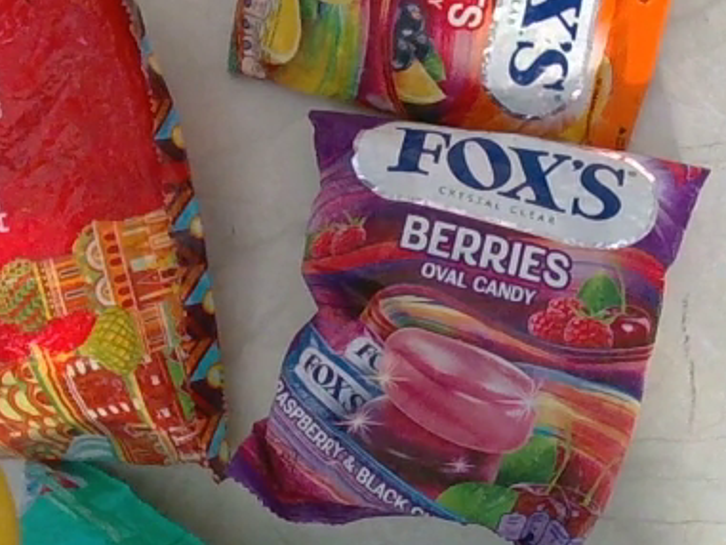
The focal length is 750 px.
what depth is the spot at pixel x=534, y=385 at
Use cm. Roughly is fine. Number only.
22

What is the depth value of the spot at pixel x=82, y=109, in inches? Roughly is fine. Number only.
10

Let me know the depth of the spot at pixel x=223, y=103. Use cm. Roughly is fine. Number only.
30

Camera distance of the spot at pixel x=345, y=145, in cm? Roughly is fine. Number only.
25

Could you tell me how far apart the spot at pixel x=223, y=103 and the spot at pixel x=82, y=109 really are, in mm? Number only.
65

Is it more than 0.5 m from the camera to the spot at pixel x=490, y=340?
no

